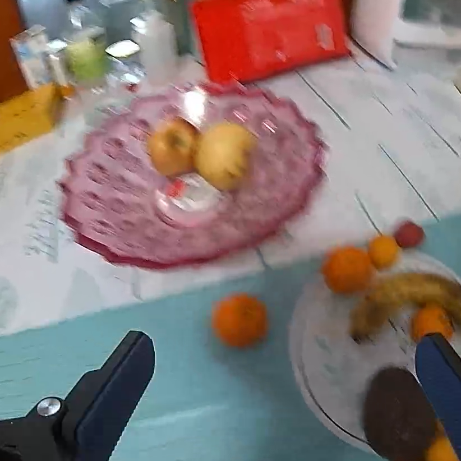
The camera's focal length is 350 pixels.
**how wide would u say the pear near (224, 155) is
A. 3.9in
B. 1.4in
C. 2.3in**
C

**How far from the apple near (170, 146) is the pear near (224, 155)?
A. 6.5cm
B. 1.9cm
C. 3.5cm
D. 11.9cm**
A

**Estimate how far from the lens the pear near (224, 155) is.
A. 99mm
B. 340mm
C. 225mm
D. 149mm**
B

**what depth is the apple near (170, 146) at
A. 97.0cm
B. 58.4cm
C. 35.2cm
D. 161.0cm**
C

